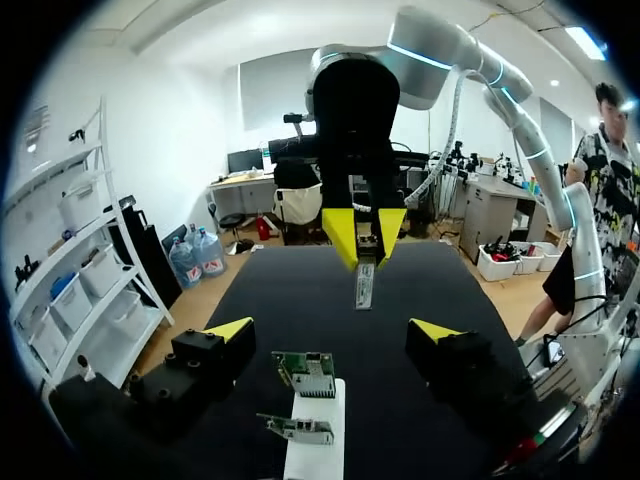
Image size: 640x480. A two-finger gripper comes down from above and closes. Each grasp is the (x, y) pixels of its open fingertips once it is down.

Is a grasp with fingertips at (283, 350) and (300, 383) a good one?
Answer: Yes

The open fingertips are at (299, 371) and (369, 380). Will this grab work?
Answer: No

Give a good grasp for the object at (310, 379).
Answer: [[271, 363], [338, 373]]

